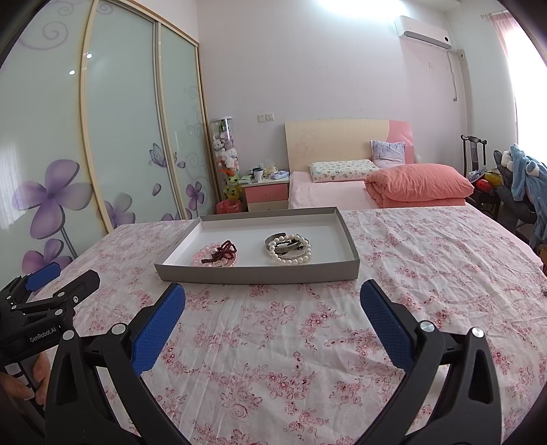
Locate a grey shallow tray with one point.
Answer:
(259,276)

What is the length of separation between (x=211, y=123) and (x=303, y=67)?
1.195 m

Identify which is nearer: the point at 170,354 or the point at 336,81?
the point at 170,354

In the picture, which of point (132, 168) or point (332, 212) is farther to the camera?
point (132, 168)

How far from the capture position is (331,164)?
199.2cm

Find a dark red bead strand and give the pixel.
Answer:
[218,255]

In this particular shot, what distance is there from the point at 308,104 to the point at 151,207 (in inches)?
72.59

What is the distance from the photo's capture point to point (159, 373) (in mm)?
163

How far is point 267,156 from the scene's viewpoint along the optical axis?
7.507ft

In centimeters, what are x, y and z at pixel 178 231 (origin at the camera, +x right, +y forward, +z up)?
(-25.0, 52.2, -2.4)

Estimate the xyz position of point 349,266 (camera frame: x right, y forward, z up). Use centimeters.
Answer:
(10.3, 27.0, -6.0)

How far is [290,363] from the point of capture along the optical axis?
0.178 metres

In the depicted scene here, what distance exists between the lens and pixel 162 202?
4.760 ft

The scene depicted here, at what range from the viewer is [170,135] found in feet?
4.964

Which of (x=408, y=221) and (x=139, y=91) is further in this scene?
(x=139, y=91)

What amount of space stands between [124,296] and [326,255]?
1.189 feet

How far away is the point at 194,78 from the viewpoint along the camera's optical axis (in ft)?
5.963

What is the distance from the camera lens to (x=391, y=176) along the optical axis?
1116 millimetres

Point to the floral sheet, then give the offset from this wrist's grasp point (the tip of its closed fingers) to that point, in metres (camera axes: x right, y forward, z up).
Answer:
[427,260], offset (0.255, 0.148, -0.027)

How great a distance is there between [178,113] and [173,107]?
0.289 feet
